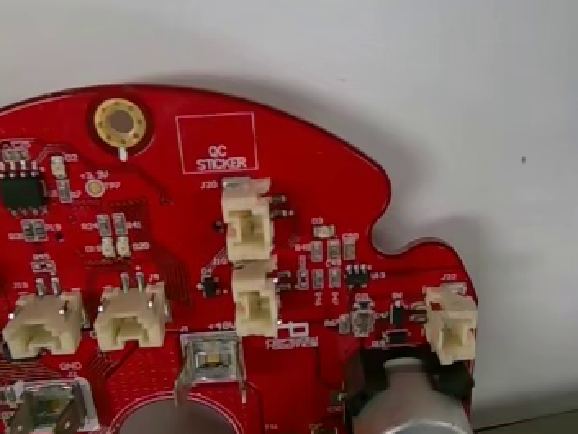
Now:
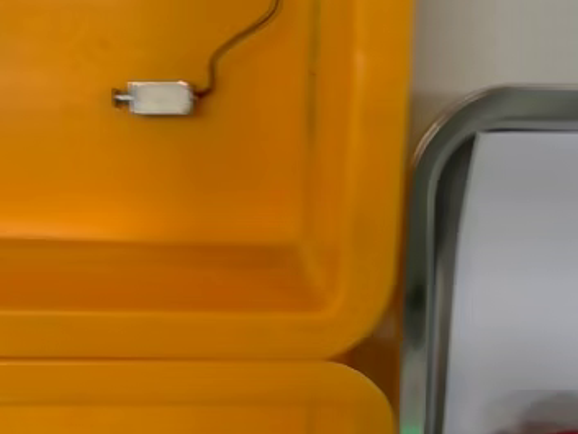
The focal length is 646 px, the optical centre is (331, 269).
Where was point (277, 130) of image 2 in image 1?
out of view
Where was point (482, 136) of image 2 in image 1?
out of view
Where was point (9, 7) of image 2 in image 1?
out of view
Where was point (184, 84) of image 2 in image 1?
out of view
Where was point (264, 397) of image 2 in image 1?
out of view
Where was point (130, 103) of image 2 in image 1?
out of view
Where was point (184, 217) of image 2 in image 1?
out of view
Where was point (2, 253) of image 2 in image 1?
out of view
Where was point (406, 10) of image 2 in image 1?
out of view
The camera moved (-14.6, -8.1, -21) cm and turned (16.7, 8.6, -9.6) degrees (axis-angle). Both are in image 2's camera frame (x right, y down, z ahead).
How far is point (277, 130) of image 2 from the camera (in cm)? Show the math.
Match in image 1: out of view, so can't triangulate
Estimated depth ~ 24.2 cm
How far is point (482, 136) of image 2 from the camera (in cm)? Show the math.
Match in image 1: out of view, so can't triangulate
Estimated depth ~ 24.9 cm
